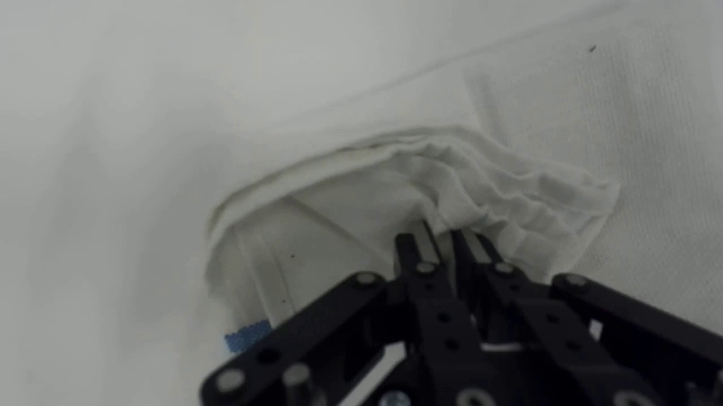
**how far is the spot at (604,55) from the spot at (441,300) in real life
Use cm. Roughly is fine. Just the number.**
13

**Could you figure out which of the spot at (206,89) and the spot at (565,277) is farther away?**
spot at (206,89)

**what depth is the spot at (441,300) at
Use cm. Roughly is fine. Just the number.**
11

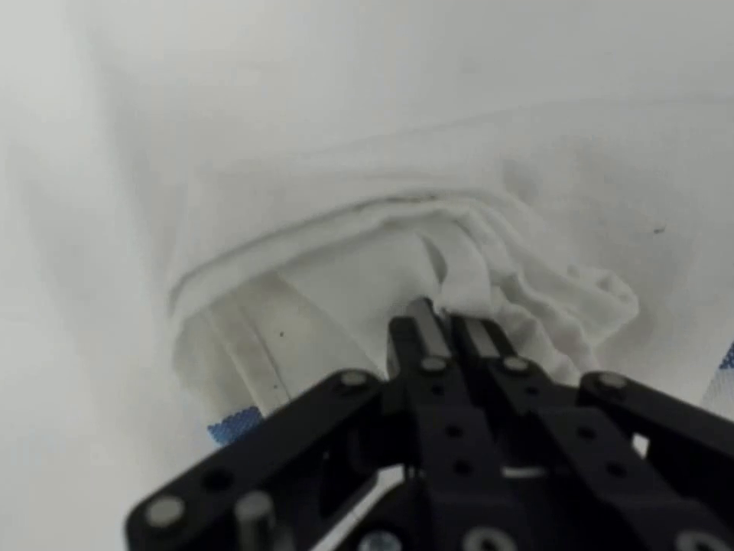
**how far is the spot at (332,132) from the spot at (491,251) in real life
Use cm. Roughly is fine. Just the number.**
6

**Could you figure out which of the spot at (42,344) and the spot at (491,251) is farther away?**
spot at (42,344)

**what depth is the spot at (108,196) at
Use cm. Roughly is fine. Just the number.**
19

